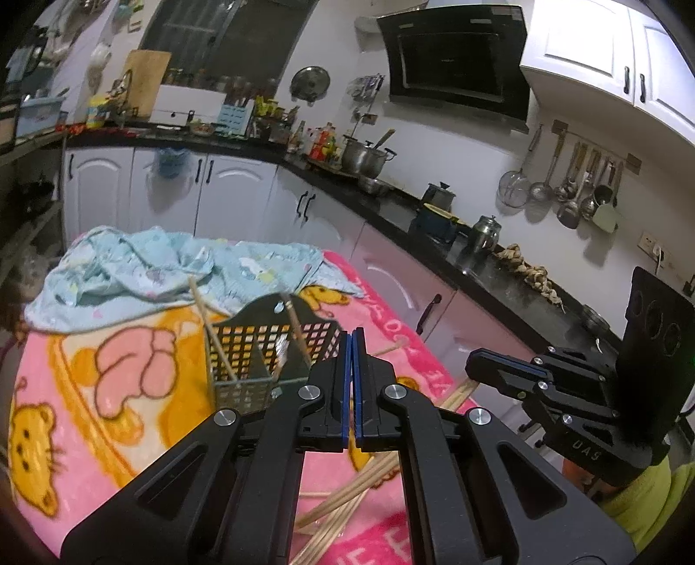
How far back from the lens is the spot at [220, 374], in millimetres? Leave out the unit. 267
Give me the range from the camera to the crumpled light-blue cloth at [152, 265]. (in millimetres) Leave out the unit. 412
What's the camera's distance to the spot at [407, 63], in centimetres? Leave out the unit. 111.2
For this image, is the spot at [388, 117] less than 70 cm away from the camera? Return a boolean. False
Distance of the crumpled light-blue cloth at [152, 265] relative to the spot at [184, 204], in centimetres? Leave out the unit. 100.5
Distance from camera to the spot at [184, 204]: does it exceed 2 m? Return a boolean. False
